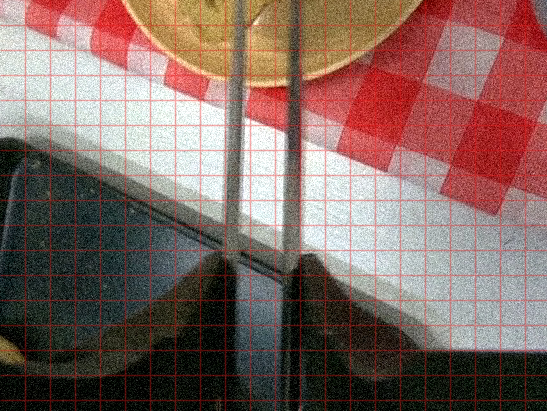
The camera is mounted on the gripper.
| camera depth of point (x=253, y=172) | 30cm |
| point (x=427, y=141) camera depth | 25cm |
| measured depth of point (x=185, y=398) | 9cm |
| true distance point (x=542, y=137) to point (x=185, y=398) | 21cm |
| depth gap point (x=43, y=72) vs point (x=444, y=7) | 11cm |
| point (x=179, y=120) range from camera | 31cm |
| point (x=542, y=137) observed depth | 23cm |
